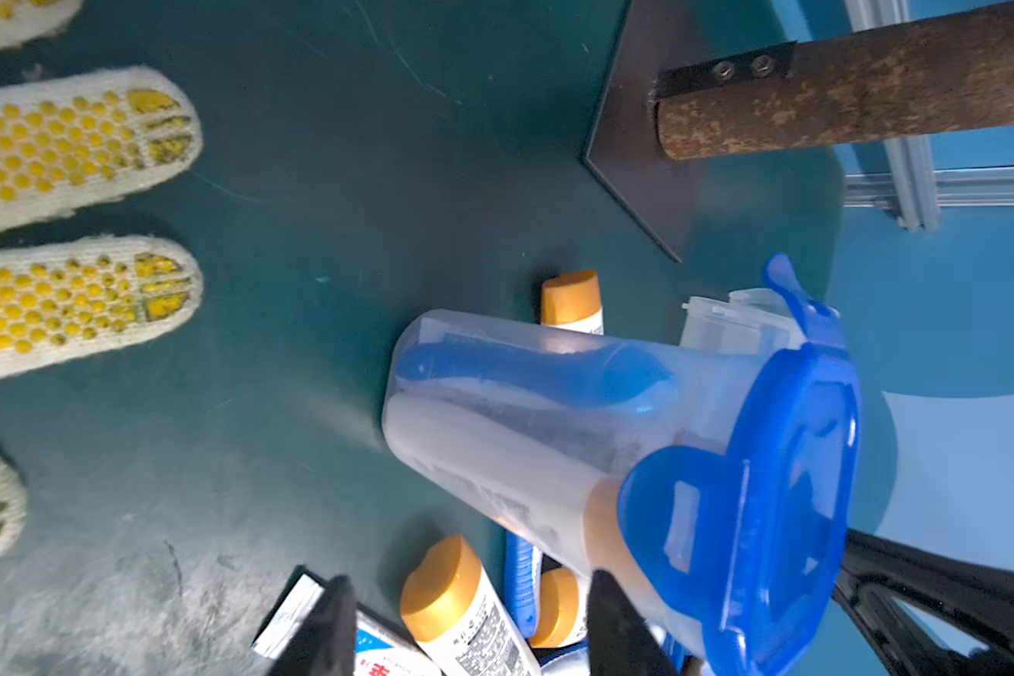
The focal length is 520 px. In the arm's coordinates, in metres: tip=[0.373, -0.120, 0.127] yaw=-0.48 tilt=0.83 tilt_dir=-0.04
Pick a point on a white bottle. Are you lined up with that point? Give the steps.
White bottle: pixel (464, 452)
Spot straight below the gripper: (237, 416)
Offset right in the picture ≈ 0.054 m
Offset up in the picture ≈ -0.013 m
Picture right, in the arm's axes = (cos(yaw), sin(yaw)) = (cos(-0.48), sin(-0.48)) = (0.887, -0.462)
Picture up, in the arm's axes = (-sin(yaw), cos(yaw)) = (0.462, 0.887)
Move = offset right × picture right + offset up × picture up = 0.054 × (0.887, -0.462) + (-0.013) × (0.462, 0.887) = (0.042, -0.036) m
New position = tip + move = (0.373, -0.120) + (0.042, -0.036) = (0.415, -0.156) m
Length of the move = √(0.042² + (-0.036)²) = 0.055 m
Lined up (within 0.02 m)? 0.055 ≥ 0.02, so no
